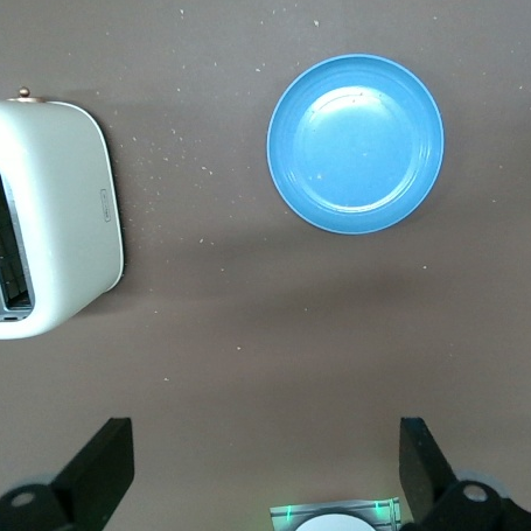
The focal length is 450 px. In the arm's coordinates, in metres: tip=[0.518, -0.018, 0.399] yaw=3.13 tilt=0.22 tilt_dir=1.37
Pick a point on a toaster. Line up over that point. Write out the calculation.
Toaster: pixel (25, 160)
Where the gripper would land: (301, 208)
Error right in the picture ≈ -0.236 m
Error up in the picture ≈ 0.074 m
Picture right, in the arm's axes = (cos(yaw), sin(yaw)) = (cos(3.13), sin(3.13)) = (-1.000, 0.012)
Picture up, in the arm's axes = (-sin(yaw), cos(yaw)) = (-0.012, -1.000)
Move = error right * picture right + error up * picture up = -0.236 * (-1.000, 0.012) + 0.074 * (-0.012, -1.000) = (0.235, -0.077) m
Goal = tip + move = (0.518, -0.018) + (0.235, -0.077) = (0.753, -0.095) m
Length of the move = sqrt(0.235^2 + (-0.077)^2) = 0.247 m
Lined up before the move (within 0.02 m)? 0.247 >= 0.02, so no
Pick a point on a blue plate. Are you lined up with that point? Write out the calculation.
Blue plate: pixel (356, 127)
Where the gripper would land: (301, 208)
Error right in the picture ≈ 0.063 m
Error up in the picture ≈ 0.092 m
Picture right, in the arm's axes = (cos(yaw), sin(yaw)) = (cos(3.13), sin(3.13)) = (-1.000, 0.012)
Picture up, in the arm's axes = (-sin(yaw), cos(yaw)) = (-0.012, -1.000)
Move = error right * picture right + error up * picture up = 0.063 * (-1.000, 0.012) + 0.092 * (-0.012, -1.000) = (-0.064, -0.091) m
Goal = tip + move = (0.518, -0.018) + (-0.064, -0.091) = (0.454, -0.109) m
Length of the move = sqrt((-0.064)^2 + (-0.091)^2) = 0.111 m
Lined up (within 0.02 m)? 0.111 >= 0.02, so no
